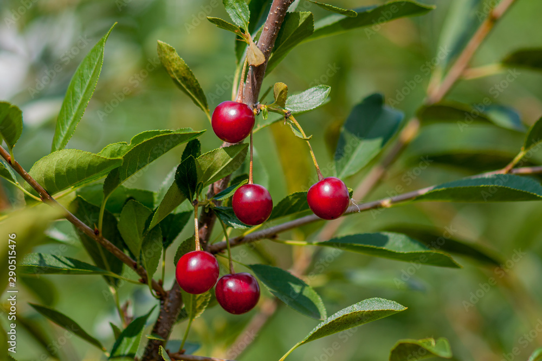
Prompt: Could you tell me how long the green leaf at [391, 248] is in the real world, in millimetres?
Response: around 62 mm

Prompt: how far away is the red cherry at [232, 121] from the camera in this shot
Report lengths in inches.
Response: around 9.2 in

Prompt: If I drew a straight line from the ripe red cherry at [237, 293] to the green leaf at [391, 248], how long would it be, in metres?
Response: around 0.071 m

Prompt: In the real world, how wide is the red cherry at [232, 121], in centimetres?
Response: around 1.5 cm

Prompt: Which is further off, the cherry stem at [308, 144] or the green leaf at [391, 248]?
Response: the green leaf

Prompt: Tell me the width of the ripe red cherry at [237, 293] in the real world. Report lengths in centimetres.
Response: around 1.6 cm

